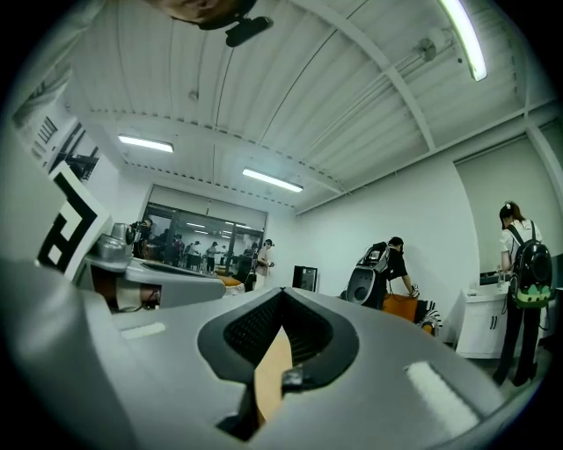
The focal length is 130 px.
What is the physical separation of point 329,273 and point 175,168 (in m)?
4.369

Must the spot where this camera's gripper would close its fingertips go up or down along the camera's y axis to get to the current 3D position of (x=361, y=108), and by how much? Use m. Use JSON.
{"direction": "up", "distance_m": 1.377}

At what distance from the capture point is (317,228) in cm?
341.2

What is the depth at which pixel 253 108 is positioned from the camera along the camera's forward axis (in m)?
1.321

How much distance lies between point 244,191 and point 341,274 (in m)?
3.175

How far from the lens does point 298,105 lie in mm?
1255

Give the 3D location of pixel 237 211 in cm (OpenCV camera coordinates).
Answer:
(-134.6, -31.7, 370.8)

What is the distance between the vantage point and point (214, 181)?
3.141 m

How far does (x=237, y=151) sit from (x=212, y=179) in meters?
1.652

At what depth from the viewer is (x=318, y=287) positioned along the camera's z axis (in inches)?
115.06

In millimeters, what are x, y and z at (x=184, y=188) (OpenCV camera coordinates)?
(-2671, -910, 3030)

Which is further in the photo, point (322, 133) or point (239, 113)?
point (322, 133)

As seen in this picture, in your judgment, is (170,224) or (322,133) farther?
(170,224)

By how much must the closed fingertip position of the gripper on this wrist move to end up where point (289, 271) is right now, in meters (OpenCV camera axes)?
(0.190, 1.403, 3.709)

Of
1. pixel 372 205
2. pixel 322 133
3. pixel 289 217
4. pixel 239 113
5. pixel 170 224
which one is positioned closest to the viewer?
pixel 239 113

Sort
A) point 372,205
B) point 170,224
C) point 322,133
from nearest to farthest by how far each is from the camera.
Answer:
point 322,133 < point 372,205 < point 170,224

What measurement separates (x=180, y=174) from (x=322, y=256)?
411.5 cm

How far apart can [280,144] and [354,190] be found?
1776 mm

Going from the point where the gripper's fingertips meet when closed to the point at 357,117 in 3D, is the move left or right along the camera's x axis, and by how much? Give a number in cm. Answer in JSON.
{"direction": "right", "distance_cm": 91.1}

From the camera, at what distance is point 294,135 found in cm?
169.9

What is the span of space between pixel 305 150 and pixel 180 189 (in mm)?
3292

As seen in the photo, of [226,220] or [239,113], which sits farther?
[226,220]

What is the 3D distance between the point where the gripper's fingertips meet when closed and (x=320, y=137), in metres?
2.077

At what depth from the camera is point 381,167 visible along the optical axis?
6.274 ft

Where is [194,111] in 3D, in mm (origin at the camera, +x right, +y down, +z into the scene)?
(-1198, -1502, 1272)

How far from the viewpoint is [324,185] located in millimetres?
2491

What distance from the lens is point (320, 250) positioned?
3.135m
